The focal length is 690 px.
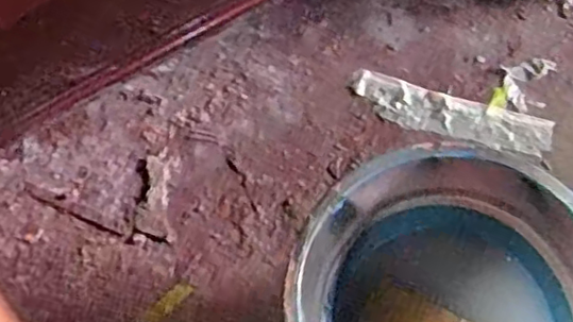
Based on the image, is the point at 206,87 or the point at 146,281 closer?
the point at 146,281

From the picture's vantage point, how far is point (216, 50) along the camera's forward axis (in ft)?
2.940

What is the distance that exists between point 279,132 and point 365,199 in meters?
0.270

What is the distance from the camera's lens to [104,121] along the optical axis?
0.885 metres

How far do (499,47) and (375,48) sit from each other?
158 mm

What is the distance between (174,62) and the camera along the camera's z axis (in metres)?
0.899

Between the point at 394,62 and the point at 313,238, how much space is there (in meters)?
0.390

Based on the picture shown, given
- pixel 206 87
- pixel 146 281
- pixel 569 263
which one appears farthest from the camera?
pixel 206 87

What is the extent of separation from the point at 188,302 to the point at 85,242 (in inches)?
5.65

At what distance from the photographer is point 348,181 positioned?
0.579 metres

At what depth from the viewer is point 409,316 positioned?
0.645m

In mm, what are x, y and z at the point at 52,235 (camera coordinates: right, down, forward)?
(-271, 87, 835)

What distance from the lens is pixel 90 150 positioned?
34.36 inches

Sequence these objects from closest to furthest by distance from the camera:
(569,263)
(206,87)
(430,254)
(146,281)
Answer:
(569,263)
(430,254)
(146,281)
(206,87)

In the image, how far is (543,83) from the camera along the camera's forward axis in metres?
0.827

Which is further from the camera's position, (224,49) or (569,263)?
(224,49)

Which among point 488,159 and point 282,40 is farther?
point 282,40

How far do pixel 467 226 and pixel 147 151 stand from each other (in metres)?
0.403

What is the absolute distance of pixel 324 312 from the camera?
0.611 m

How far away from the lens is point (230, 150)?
85.8 centimetres

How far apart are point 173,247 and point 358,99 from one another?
0.288 m

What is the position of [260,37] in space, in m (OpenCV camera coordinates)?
(-0.032, -0.161, 0.899)

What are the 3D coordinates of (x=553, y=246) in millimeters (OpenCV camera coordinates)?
(227, 72, 564)
